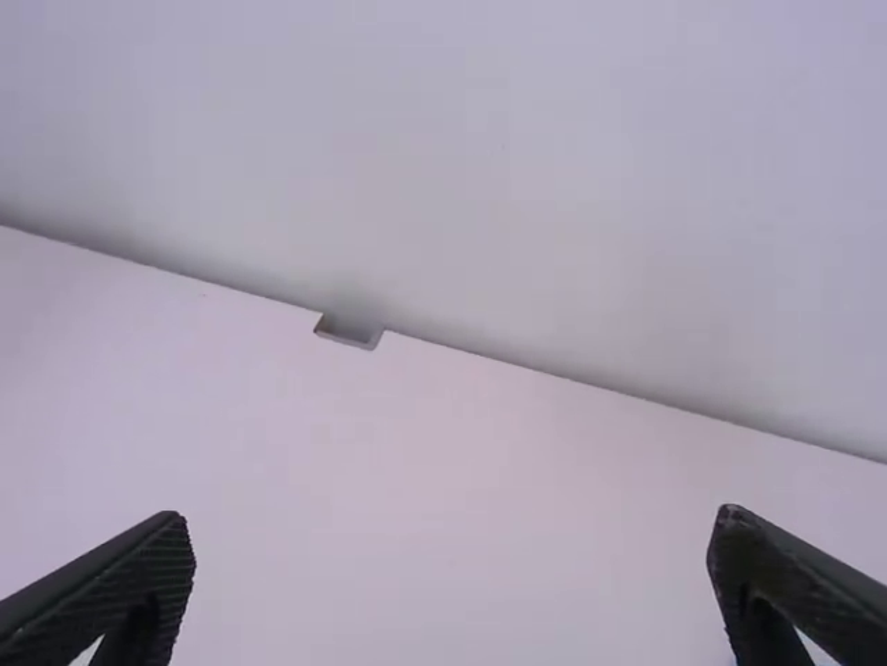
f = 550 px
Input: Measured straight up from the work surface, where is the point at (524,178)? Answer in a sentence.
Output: It's 18.1 cm up.
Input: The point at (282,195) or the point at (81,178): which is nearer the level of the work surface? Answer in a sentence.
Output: It's the point at (81,178).
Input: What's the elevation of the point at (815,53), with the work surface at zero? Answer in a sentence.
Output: Its height is 30.1 cm.
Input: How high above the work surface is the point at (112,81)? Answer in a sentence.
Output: Its height is 18.3 cm.
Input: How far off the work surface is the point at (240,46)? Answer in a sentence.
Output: It's 23.4 cm up.
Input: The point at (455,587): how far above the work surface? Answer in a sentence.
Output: Its height is 0.0 cm.
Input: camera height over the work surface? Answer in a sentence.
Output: It's 39.4 cm up.
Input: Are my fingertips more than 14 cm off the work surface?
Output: yes
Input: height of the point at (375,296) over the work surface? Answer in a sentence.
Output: It's 1.8 cm up.
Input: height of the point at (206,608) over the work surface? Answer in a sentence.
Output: Its height is 0.0 cm.
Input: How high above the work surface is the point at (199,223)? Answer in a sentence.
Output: Its height is 5.2 cm.
